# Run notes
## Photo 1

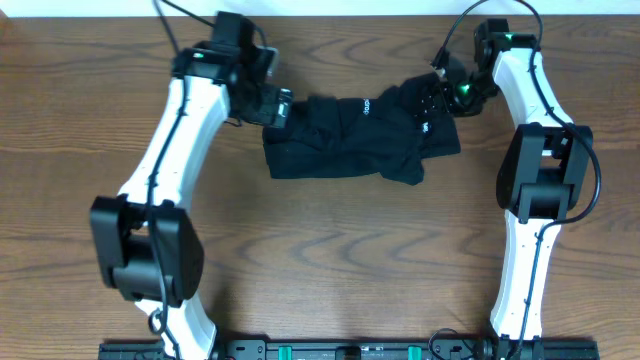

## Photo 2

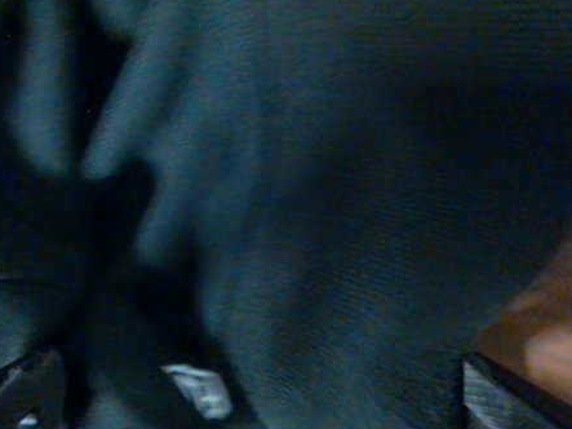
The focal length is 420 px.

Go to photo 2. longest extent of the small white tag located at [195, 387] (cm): 1.9
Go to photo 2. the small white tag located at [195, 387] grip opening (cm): 1.0
